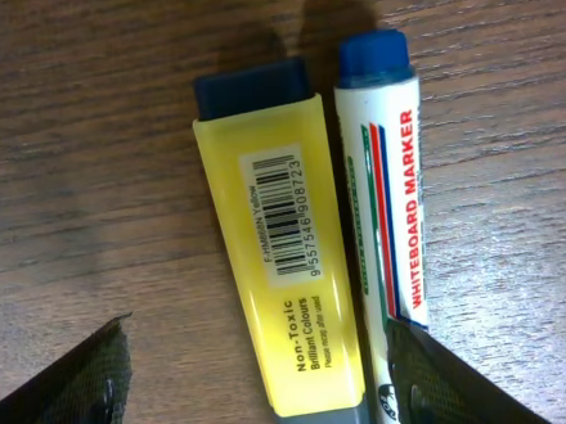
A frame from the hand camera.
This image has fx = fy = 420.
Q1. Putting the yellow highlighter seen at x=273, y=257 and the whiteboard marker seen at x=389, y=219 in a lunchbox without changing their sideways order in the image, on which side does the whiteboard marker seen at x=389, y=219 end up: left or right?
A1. right

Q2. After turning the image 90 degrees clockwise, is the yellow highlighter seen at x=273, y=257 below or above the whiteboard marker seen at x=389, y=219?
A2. above

